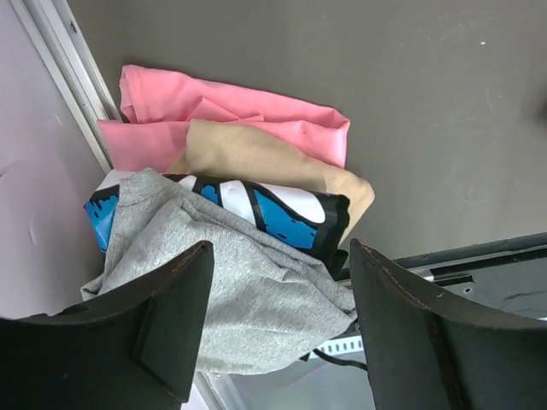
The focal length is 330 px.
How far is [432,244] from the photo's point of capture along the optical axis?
0.393m

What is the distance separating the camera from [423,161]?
0.332m

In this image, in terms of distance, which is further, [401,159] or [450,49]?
[401,159]

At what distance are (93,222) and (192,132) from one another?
10.1 centimetres

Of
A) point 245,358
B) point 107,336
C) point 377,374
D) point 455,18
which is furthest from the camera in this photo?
point 245,358

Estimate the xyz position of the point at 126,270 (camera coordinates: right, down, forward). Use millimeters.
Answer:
(-107, 46, 234)

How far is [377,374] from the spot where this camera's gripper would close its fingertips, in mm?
64

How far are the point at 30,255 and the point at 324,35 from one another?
0.973ft

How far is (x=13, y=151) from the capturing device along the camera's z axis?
0.266 metres

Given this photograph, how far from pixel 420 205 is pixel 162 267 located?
0.318 m

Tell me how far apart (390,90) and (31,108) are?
31.8cm

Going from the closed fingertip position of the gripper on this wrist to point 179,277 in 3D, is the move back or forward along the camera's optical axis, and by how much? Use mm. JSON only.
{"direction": "back", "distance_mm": 47}

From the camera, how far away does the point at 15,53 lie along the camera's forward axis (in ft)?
0.932

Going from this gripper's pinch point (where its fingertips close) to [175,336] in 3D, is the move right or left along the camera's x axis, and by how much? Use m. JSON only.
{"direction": "left", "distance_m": 0.031}

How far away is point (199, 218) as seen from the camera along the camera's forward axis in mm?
236

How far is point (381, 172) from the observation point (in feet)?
1.105

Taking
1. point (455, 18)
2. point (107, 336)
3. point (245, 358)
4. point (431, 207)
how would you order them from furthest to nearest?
point (431, 207)
point (245, 358)
point (455, 18)
point (107, 336)

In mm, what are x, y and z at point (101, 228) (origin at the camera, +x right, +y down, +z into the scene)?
(-135, 17, 253)

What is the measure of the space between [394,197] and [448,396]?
1.007ft

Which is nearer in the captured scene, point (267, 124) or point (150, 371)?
point (150, 371)

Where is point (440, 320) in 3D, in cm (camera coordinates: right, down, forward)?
(3.1, 2.2, 6.4)

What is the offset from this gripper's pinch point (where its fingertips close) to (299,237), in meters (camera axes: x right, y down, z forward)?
(0.017, 0.008, 0.128)

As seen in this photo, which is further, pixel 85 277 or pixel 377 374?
pixel 85 277

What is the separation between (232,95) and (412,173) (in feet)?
0.637

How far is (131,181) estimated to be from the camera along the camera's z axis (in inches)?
8.95

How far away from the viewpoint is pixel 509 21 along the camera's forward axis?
268 mm

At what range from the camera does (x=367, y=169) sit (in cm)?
33.5
